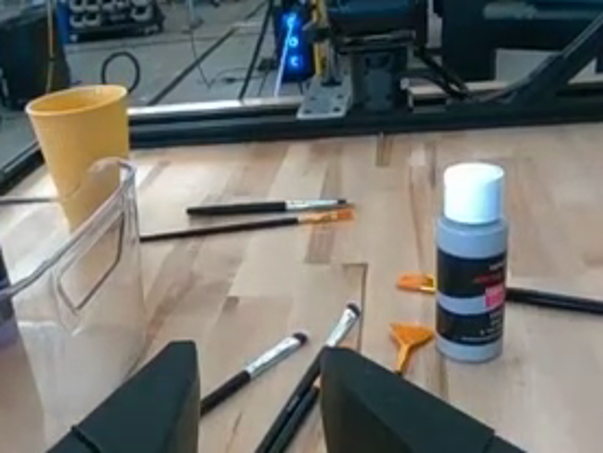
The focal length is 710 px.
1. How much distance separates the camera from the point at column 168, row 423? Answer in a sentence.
The point at column 168, row 423 appears at a camera distance of 3.0 inches.
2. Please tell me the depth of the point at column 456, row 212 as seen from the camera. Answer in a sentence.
The z-distance from the camera to the point at column 456, row 212 is 13.7 inches.
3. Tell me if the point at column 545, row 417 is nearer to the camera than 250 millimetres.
No
